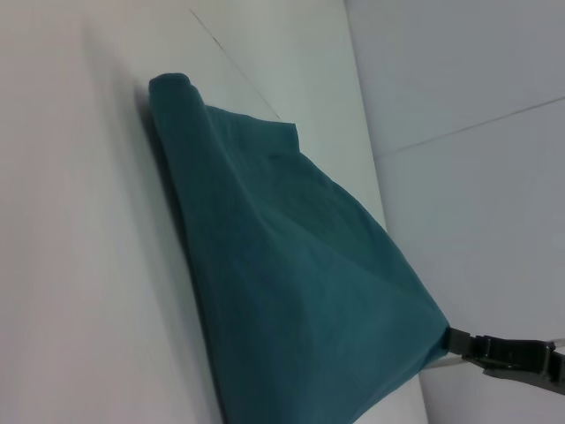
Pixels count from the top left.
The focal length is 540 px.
1. Camera distance of the spot at (411, 223)? Use centimetres.
88.4 centimeters
2. Depth reading at the spot at (335, 92)? Use centimetres.
78.8 centimeters
3. Work out which of the spot at (305, 56) and the spot at (56, 391) is closer to the camera.
The spot at (56, 391)
4. Okay, the spot at (66, 48) versus the spot at (337, 121): which one's closer to the camera?
The spot at (66, 48)
